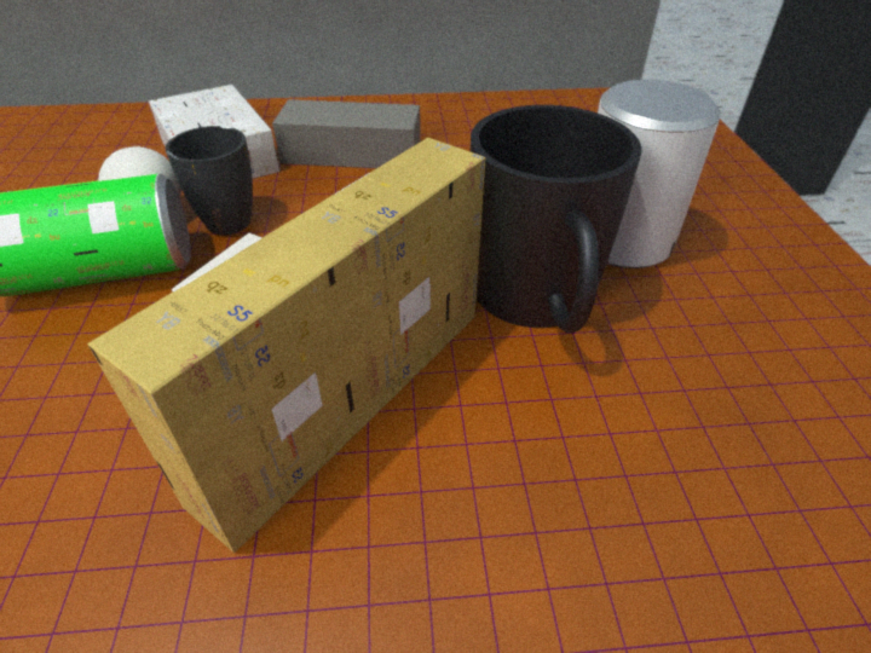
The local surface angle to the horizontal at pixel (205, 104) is 0°.
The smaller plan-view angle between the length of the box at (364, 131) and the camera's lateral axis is 5°.
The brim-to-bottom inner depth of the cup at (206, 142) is 6 cm.
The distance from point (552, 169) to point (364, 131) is 19 cm.
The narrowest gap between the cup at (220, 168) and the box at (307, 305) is 15 cm.
